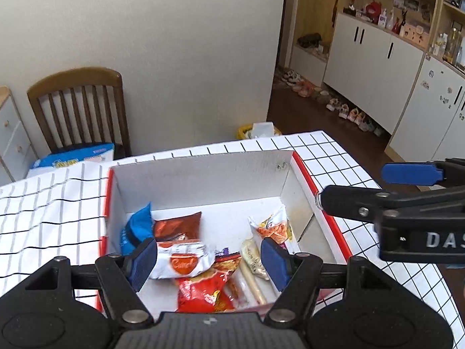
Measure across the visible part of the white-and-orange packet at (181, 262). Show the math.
Physical size ~ 4.1 cm
Opposite edges: (180, 240), (183, 277)
Size in pixels = sqrt((183 - 180)**2 + (277 - 240)**2) = 37 px
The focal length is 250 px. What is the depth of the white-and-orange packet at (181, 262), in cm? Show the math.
Depth = focal length * physical size / size in pixels = 250 * 4.1 / 37 = 27.7 cm
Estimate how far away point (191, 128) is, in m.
1.279
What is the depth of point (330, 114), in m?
2.175
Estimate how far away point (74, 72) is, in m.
0.826
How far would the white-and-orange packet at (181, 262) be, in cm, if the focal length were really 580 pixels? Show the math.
Depth = focal length * physical size / size in pixels = 580 * 4.1 / 37 = 64.3 cm
